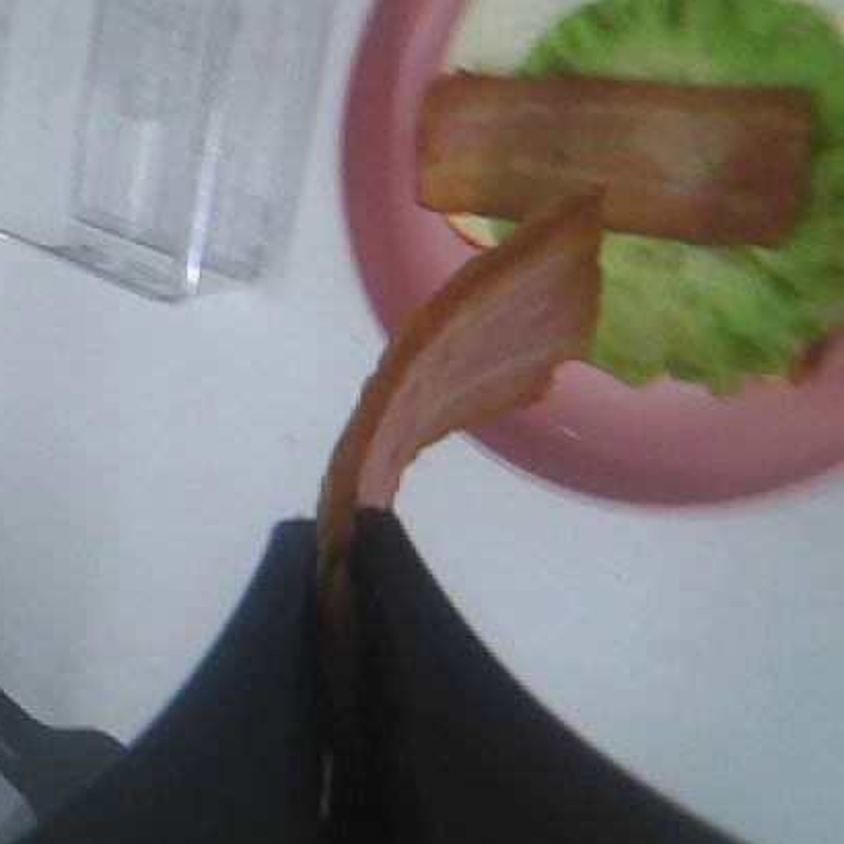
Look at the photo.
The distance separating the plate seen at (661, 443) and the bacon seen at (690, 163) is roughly 3 in.
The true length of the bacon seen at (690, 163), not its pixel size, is 5 in.
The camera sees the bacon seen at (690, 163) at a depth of 11 in.
